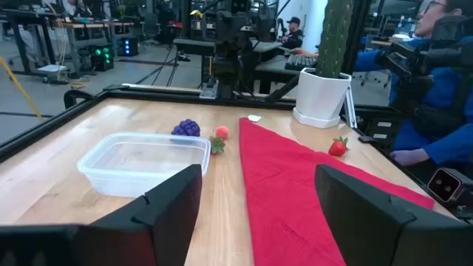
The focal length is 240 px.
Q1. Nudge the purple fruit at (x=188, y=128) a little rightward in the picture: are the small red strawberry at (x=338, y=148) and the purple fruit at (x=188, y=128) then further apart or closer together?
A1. closer together

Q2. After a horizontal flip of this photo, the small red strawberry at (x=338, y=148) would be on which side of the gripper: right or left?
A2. left

